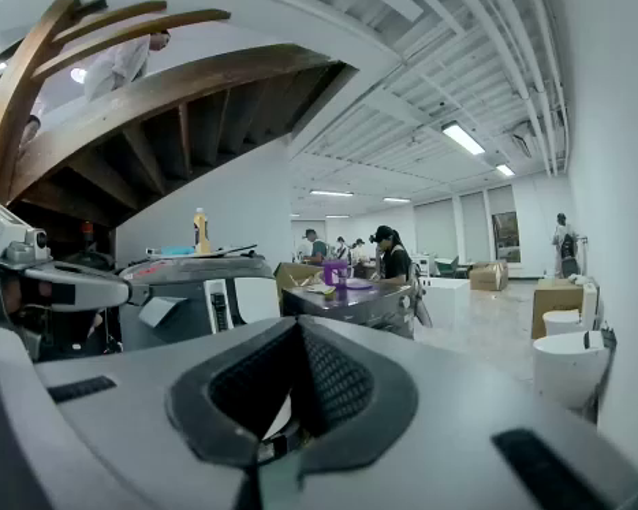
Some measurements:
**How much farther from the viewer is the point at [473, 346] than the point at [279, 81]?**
About 1.32 m

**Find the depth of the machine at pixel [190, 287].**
About 0.63 m

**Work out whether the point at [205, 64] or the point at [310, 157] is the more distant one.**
The point at [310, 157]

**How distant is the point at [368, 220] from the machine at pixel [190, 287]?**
About 6.04 m

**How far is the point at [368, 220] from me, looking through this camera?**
About 6.23 m

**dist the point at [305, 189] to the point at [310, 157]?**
About 1.31 m

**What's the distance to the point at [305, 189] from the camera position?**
About 4.48 m

